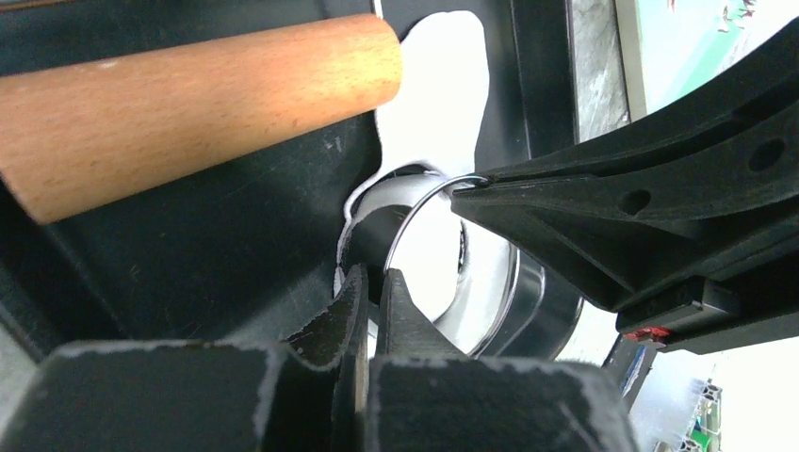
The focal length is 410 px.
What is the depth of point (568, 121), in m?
0.226
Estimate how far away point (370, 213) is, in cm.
16.2
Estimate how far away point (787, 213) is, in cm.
9.2
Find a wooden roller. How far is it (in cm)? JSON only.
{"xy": [118, 124], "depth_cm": 8.6}
